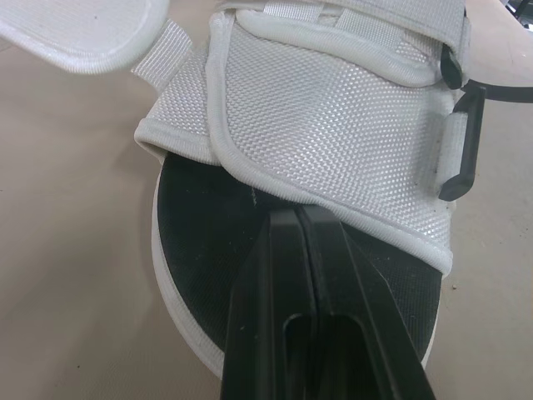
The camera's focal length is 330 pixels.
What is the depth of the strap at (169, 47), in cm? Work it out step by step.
Real size ≈ 2.1 cm
Edge pixels: (146, 80), (183, 30)
Size in the image = √((183 − 146)² + (80 − 30)²) = 62 px
Depth = focal length × real size ÷ size in the image = 330 × 2.1 ÷ 62 = 11.2 cm
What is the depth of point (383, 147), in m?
0.10
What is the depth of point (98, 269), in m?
0.10
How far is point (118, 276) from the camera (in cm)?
10.0
